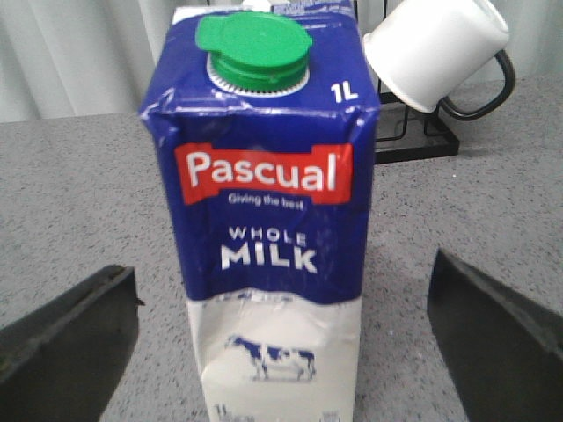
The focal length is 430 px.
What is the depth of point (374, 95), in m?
0.127
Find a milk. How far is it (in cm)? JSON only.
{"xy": [273, 221], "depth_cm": 14.6}
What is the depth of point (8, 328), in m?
0.070
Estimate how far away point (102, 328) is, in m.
0.084
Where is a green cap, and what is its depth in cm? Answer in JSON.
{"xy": [252, 48], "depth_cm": 12.5}
